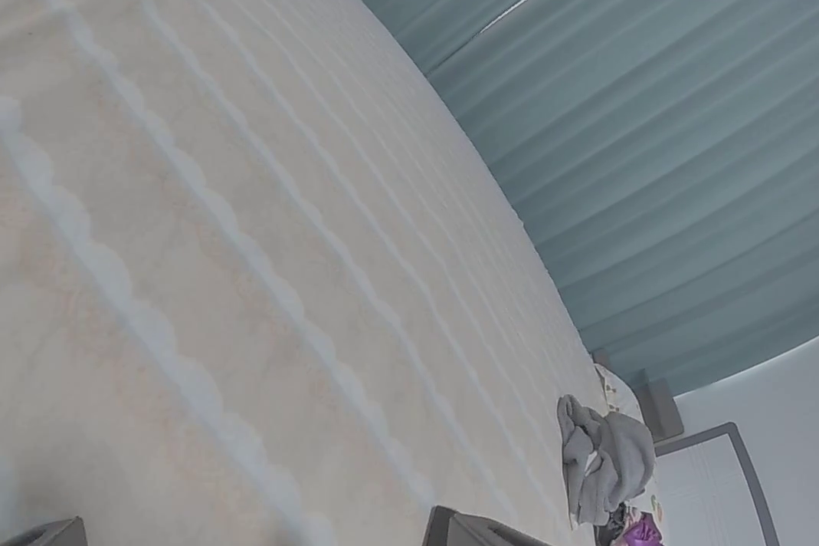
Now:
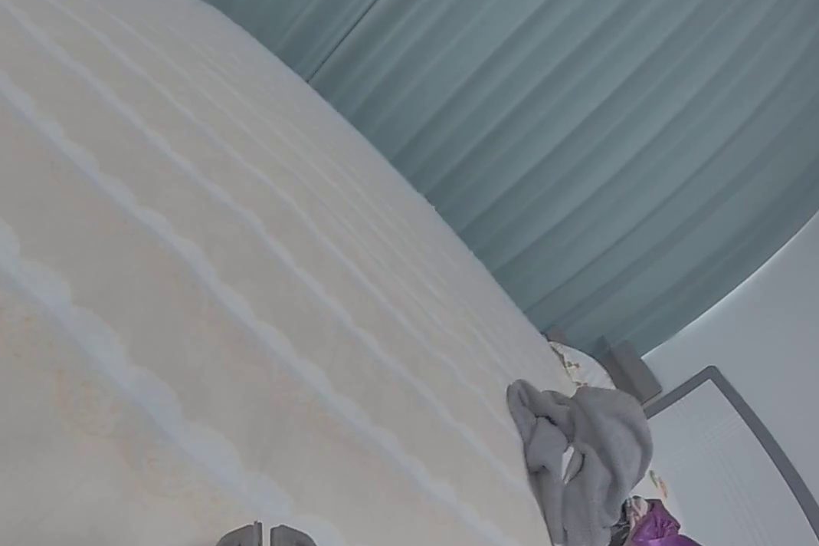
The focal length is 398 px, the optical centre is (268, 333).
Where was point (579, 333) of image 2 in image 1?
[622, 361]
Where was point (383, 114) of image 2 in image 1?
[485, 123]
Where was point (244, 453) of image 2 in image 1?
[456, 413]
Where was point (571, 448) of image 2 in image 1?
[595, 453]
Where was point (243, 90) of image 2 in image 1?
[407, 124]
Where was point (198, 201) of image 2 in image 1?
[419, 254]
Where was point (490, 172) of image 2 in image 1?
[574, 198]
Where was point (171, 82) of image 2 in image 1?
[378, 132]
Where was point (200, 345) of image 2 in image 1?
[437, 355]
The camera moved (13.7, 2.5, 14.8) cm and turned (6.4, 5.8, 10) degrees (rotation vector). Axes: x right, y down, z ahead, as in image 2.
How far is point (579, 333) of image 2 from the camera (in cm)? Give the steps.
In image 1: (622, 361)
Lens distortion: too large to triangulate
Estimated depth ≈ 133.7 cm
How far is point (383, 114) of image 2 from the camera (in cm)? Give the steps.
In image 1: (485, 123)
Lens distortion: too large to triangulate
Estimated depth ≈ 125.6 cm
